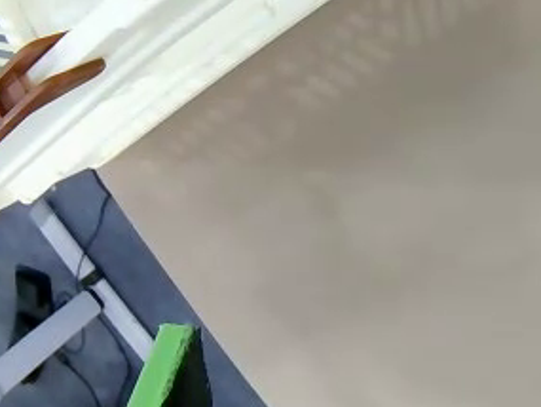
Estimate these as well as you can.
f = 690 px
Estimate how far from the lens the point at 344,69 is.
0.35 m

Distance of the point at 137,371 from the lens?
1.64 m

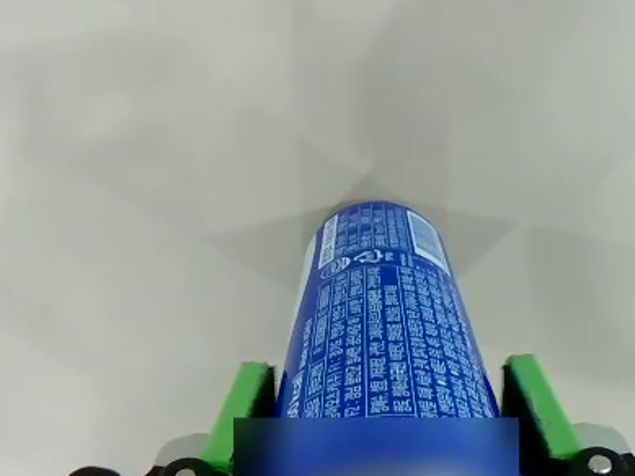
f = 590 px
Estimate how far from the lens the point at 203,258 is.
0.22 m

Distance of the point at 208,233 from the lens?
0.22 m

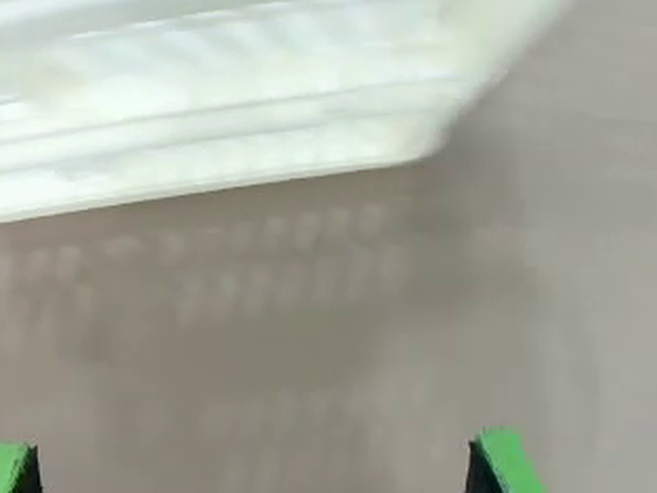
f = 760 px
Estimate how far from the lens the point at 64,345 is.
0.25 m

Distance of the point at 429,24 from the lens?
0.14 m

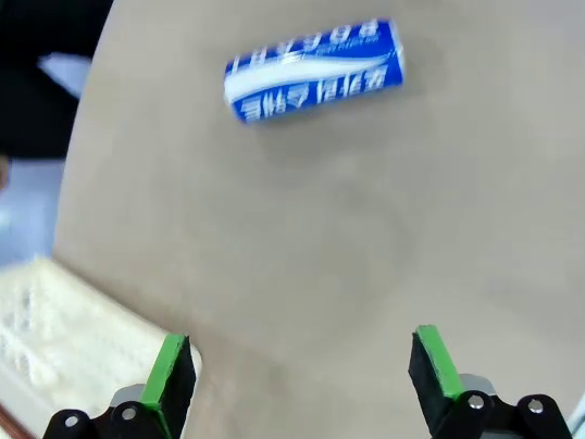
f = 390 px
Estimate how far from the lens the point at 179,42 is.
0.35 m

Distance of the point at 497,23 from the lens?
0.27 m

